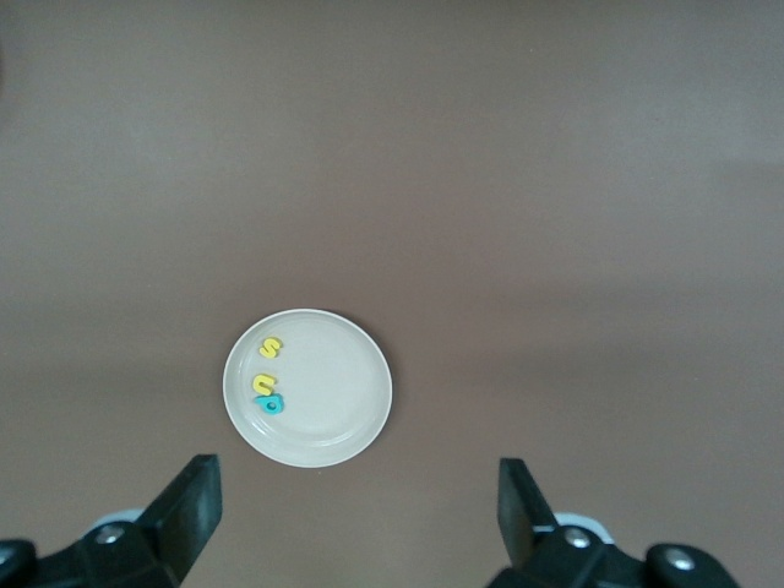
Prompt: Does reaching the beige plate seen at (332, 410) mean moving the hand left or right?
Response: Left

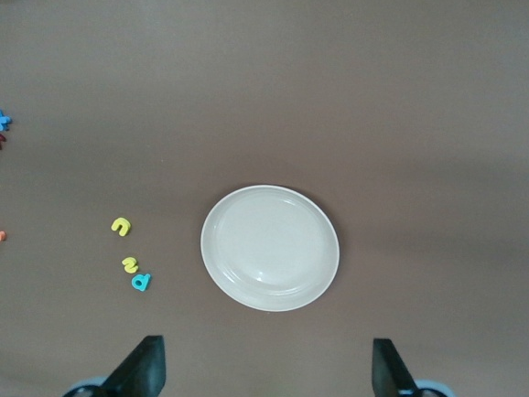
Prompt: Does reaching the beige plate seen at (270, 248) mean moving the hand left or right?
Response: Left

